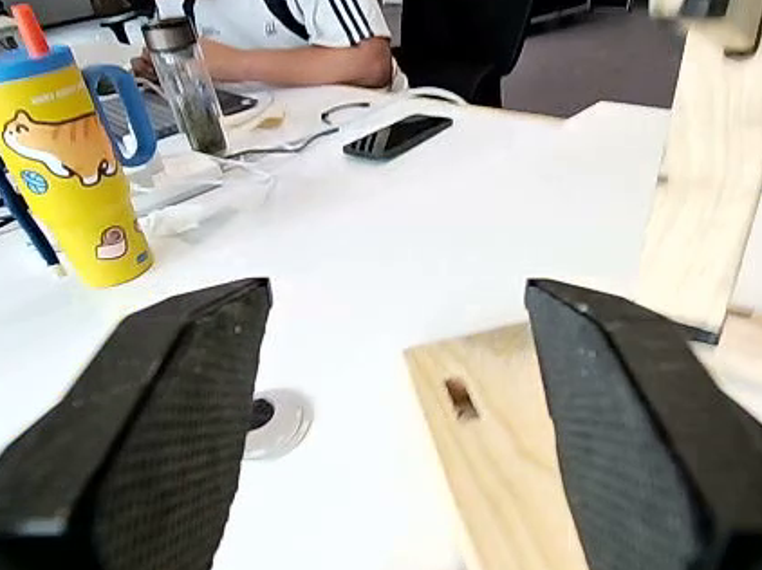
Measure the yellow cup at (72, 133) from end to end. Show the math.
True size ≈ 20.2 cm
Edge pixels: (34, 58), (143, 269)
Size in the image = √((143 − 34)² + (269 − 58)²) = 237 px
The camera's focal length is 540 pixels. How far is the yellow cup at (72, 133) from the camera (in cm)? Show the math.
Depth = focal length × true size / size in the image = 540 × 20.2 / 237 = 46.0 cm
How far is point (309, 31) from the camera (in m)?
1.069
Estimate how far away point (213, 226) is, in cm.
60.7
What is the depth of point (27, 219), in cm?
49.2
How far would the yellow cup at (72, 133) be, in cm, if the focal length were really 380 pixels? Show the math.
Depth = focal length × true size / size in the image = 380 × 20.2 / 237 = 32.4 cm
